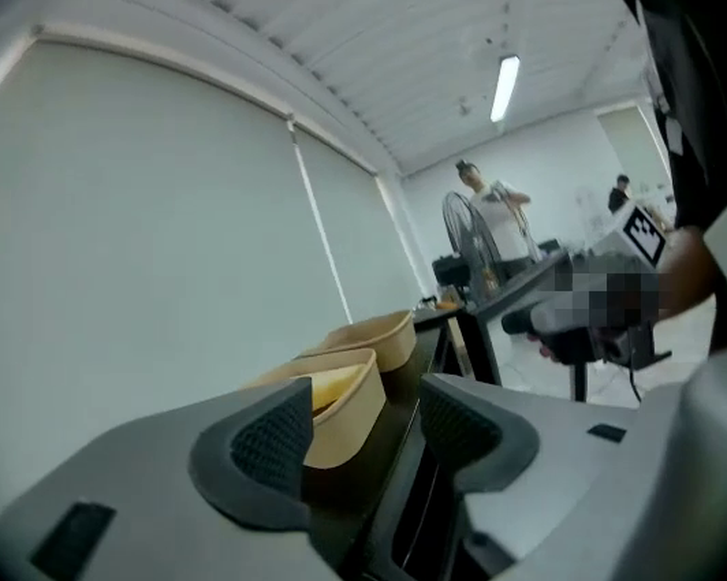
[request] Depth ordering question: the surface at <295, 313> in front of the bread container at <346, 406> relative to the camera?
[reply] no
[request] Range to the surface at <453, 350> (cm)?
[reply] 34.4
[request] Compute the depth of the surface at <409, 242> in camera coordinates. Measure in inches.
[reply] 110.4
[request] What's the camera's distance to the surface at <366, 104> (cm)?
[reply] 168.0
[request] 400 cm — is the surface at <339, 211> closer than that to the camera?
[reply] yes
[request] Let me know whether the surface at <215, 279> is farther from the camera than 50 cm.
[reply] yes
